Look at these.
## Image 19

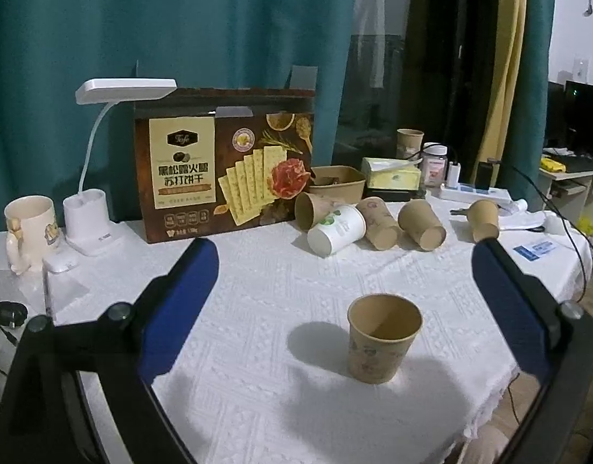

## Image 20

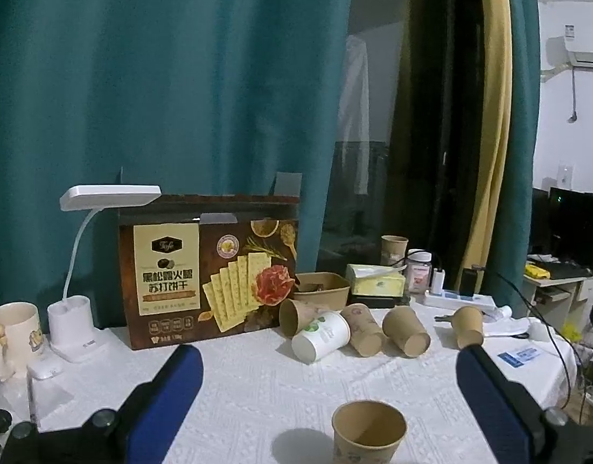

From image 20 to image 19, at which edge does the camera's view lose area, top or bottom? top
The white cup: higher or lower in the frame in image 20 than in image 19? lower
